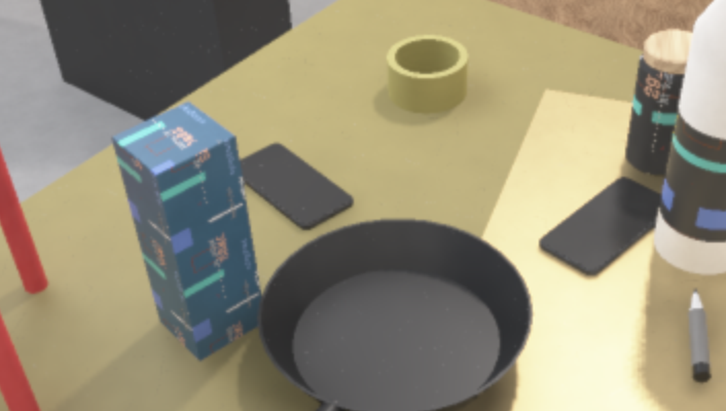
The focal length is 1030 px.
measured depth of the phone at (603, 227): 1019 millimeters
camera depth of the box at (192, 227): 833 millimeters
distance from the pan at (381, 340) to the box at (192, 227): 206 millimeters
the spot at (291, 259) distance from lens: 951 millimeters
